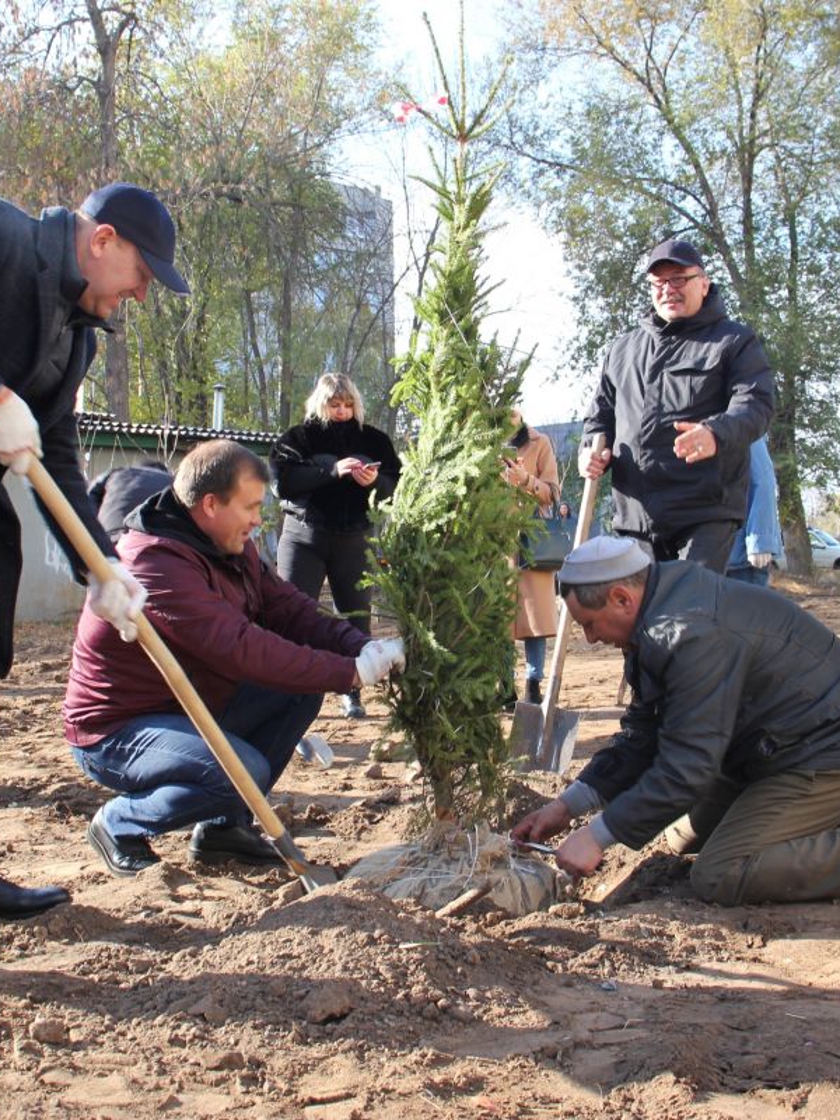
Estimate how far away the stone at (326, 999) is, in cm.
272.1
